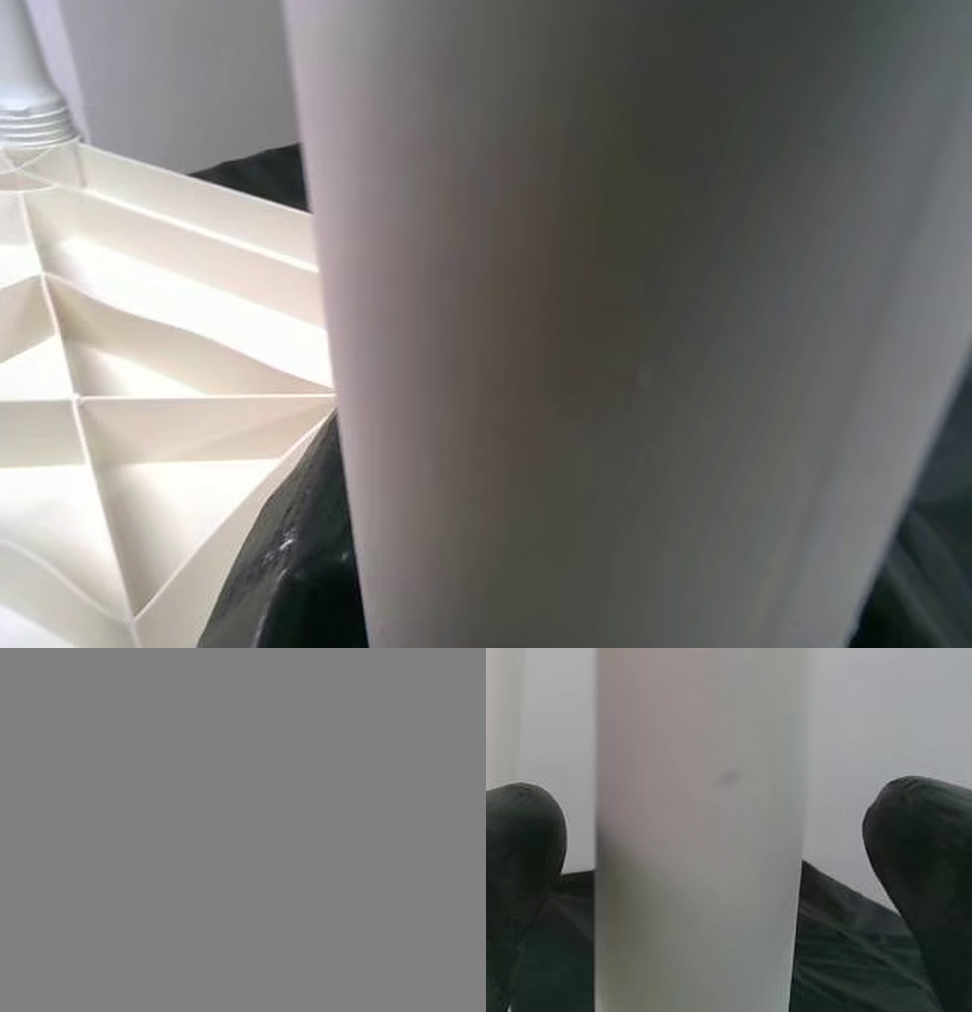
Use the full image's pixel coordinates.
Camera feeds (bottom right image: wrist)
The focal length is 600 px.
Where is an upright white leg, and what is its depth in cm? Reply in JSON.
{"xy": [706, 721], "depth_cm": 8.5}
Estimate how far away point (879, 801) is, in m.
0.095
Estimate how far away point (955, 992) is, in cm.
7.3
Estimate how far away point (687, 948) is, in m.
0.091
